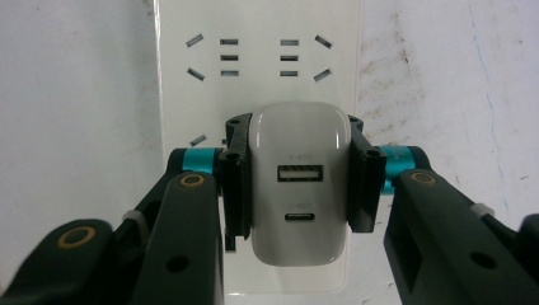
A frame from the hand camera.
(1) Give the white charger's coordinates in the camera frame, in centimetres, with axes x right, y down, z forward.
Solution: (1.0, -0.5, 9.0)
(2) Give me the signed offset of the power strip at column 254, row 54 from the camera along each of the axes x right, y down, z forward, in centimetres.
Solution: (-0.6, -4.1, 11.6)
